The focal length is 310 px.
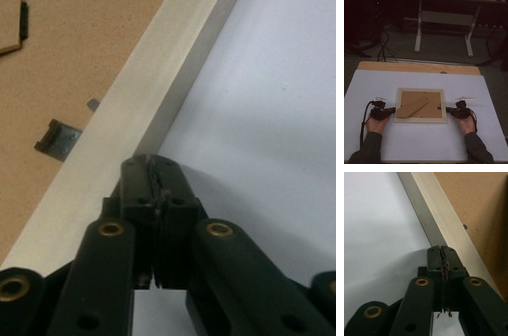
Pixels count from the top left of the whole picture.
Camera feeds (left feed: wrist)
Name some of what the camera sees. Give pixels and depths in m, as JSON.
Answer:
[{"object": "small grey metal clip", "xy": [59, 139], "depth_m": 0.122}]

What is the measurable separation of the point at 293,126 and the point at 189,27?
5.6 centimetres

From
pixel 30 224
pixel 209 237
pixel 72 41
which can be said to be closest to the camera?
pixel 209 237

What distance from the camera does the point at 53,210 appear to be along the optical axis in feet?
0.31

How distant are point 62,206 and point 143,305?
4.2 cm

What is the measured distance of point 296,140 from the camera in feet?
0.39

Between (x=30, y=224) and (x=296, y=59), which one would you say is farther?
(x=296, y=59)

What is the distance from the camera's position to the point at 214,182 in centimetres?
11.8

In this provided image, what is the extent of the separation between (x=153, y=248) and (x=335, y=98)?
0.09 meters

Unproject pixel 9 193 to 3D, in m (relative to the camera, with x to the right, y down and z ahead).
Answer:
(-0.064, 0.011, 0.115)

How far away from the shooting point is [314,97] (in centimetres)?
12.5

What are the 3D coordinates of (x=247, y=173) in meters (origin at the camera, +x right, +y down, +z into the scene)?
(0.028, 0.002, 0.117)

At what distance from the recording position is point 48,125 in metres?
0.13

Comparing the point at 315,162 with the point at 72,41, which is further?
the point at 72,41

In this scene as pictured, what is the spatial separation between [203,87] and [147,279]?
77 mm

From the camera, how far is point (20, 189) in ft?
0.38

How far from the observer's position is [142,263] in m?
0.08

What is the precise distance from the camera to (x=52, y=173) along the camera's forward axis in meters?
0.12
